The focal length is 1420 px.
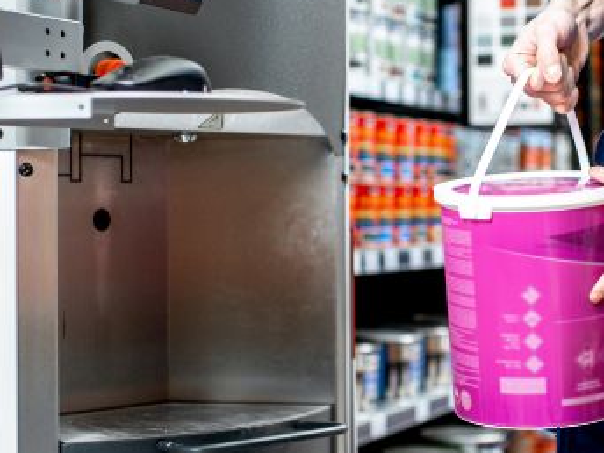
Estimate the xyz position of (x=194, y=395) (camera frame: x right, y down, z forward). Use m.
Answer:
(-0.16, 0.24, 2.05)

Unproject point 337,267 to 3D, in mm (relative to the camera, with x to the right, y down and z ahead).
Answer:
(51, 58, 1989)

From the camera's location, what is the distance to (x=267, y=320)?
2013mm

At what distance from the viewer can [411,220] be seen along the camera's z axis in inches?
138

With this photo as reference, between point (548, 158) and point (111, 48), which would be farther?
point (548, 158)

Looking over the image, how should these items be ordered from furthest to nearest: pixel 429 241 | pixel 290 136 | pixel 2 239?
pixel 429 241, pixel 290 136, pixel 2 239

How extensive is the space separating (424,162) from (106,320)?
1.70 metres

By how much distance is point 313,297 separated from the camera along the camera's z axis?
1993 mm

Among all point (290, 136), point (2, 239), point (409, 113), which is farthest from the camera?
point (409, 113)

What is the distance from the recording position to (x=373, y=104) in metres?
4.03

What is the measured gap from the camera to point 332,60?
2.11m

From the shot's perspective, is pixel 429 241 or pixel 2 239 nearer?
pixel 2 239

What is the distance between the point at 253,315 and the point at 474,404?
563 mm

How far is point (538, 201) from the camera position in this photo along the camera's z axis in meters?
1.44

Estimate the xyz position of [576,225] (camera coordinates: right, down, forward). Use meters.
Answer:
(0.29, 0.00, 1.47)

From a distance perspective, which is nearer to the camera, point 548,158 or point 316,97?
point 316,97

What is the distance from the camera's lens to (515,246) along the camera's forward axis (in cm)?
147

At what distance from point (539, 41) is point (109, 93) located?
62cm

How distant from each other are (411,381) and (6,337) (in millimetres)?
1987

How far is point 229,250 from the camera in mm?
2048

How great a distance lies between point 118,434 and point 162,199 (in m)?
0.46

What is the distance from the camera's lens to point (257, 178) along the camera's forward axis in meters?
2.01

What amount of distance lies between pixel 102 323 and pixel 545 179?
0.67m
